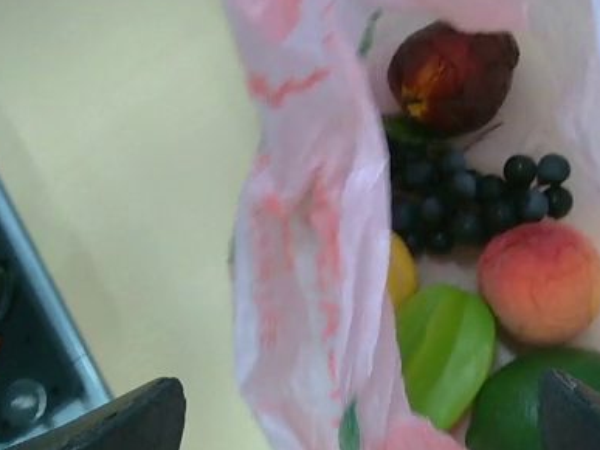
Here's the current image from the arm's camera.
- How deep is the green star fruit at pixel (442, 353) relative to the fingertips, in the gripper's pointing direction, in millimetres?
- 109 mm
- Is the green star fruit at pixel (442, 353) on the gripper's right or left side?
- Right
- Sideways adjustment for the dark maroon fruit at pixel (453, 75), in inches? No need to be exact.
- Right: 2 in
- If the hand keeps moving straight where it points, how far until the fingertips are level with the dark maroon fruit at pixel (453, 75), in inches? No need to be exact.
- 9 in
